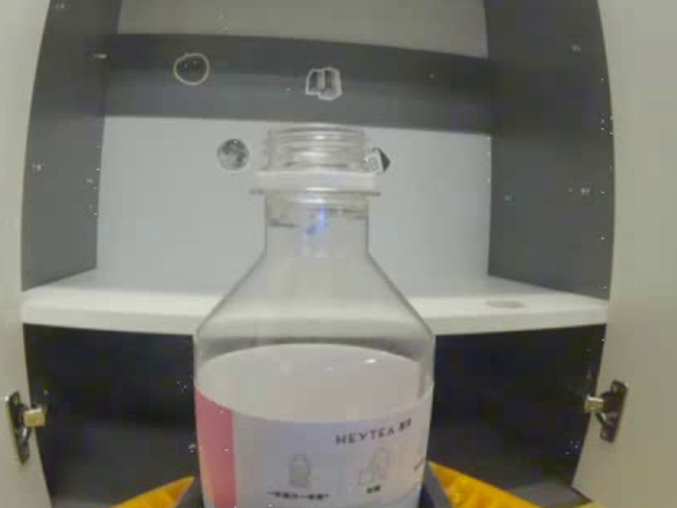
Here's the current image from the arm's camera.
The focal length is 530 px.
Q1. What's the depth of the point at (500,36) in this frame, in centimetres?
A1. approximately 63.0 centimeters

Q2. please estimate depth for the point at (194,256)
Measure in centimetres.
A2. approximately 62.9 centimeters

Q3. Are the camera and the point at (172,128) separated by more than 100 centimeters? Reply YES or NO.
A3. NO

